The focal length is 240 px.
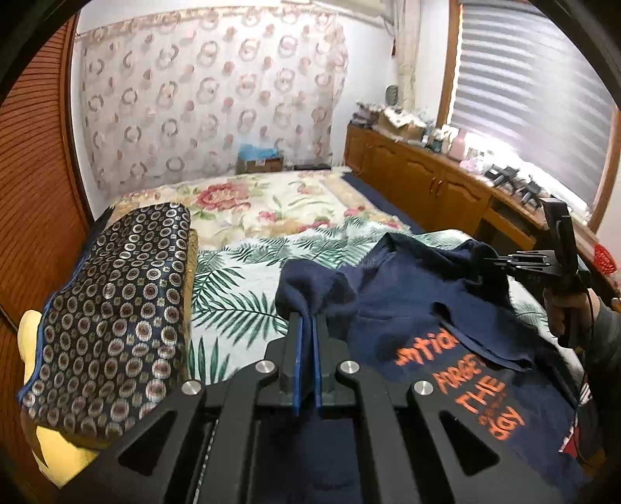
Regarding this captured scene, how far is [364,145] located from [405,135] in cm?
44.3

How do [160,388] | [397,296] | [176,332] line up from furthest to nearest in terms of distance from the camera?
[397,296] → [176,332] → [160,388]

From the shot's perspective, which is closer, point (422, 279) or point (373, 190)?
point (422, 279)

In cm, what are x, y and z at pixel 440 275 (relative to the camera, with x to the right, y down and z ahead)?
(19.9, 2.7, 31.8)

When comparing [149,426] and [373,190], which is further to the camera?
[373,190]

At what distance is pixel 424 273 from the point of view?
1.040 feet

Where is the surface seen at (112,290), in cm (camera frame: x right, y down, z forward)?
(-18.0, 3.1, 16.3)

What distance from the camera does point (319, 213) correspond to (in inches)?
39.39

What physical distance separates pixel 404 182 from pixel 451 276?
1.44 metres

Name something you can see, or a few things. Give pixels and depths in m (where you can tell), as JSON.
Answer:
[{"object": "palm-leaf bedspread", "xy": [241, 287], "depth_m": 0.290}, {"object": "wooden cabinet", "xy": [427, 182], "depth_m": 1.363}, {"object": "folded dark patterned quilt", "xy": [113, 310], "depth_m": 0.152}, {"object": "floral blanket", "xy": [256, 206], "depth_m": 1.012}, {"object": "yellow pillow", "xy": [43, 446]}]

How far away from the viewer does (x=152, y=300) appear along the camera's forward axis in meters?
0.17

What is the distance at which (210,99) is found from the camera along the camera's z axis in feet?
4.52

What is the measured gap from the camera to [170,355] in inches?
5.80

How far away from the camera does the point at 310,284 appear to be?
5.67 inches

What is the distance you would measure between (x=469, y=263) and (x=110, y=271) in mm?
468

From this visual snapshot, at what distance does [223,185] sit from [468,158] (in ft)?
4.96

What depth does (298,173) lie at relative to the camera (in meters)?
1.36

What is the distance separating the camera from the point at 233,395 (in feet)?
0.20
